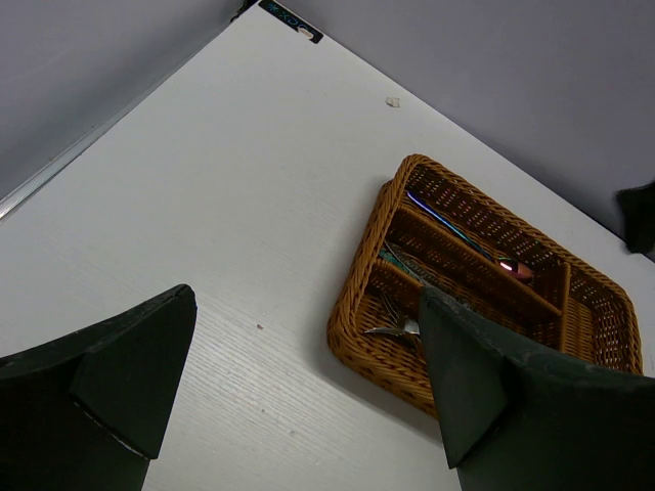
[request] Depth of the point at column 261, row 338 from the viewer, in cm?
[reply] ~40.2cm
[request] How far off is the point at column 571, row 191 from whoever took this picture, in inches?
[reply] ~28.2in
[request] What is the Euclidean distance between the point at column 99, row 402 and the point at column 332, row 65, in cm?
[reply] ~63.6cm
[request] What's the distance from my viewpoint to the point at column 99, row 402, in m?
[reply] ~0.086m
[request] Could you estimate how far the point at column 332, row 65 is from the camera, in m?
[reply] ~0.630m
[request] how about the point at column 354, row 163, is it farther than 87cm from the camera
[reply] no
